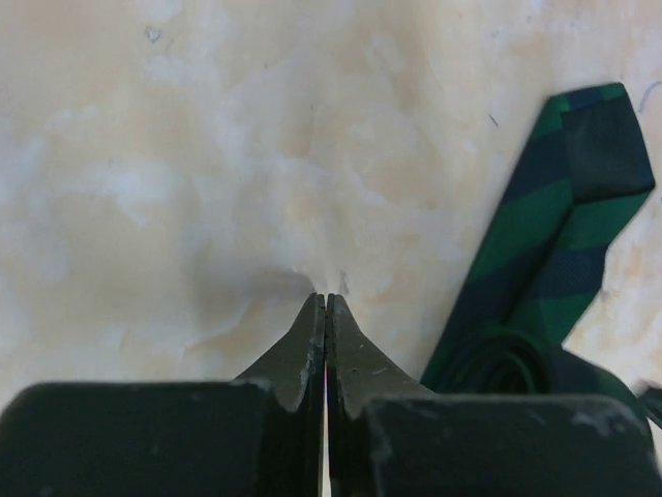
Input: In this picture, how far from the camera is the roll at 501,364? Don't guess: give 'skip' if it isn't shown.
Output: In this image, the depth of the roll at 501,364 is roughly 0.187m.
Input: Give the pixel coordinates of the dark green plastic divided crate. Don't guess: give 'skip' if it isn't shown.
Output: skip
